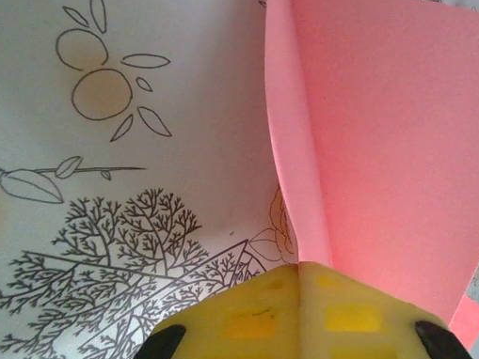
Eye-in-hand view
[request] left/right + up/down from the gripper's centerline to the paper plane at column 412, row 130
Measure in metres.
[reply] 0.035m to the right / 0.028m up
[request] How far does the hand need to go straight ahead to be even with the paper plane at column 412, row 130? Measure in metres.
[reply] about 0.034m
